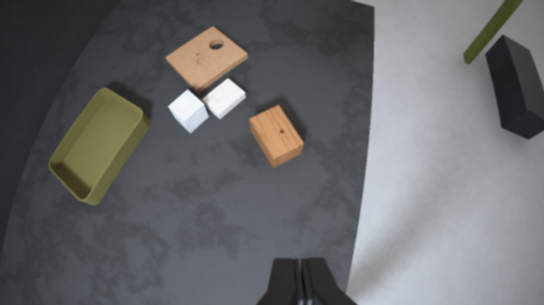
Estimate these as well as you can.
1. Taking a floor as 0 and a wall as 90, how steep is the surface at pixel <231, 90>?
About 0°.
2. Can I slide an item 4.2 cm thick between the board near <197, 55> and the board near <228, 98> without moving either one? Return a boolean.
False
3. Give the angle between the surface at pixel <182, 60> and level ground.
About 0°.
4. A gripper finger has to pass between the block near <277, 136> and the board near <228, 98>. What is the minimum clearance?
About 5.9 cm.
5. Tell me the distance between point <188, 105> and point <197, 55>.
About 15.0 cm.
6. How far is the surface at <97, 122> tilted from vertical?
About 89°.
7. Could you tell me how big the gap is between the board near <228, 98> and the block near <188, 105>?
About 1.1 cm.
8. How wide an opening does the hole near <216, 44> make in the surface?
About 3.2 cm.
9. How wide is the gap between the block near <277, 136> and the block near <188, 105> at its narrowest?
About 8.5 cm.
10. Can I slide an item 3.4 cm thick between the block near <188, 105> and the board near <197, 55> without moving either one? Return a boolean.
False
